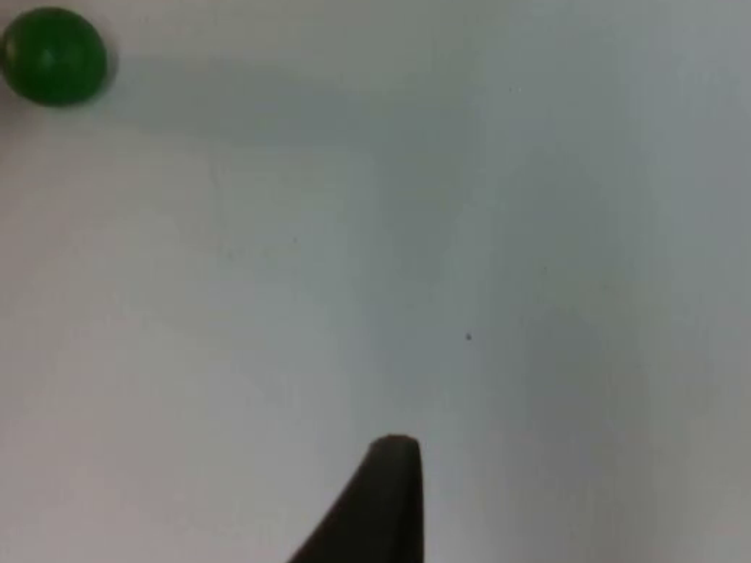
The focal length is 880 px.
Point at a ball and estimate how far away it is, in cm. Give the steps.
Pixel: (55, 55)
Edges: (57, 7), (57, 106)
Size in the image = 106 - 7 = 99 px
Actual size ≈ 4.3 cm
Distance = focal length · actual size / size in the image = 880 · 4.3 / 99 = 38.2 cm
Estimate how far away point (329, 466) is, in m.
0.37
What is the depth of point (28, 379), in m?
0.38
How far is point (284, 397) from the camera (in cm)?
38.1
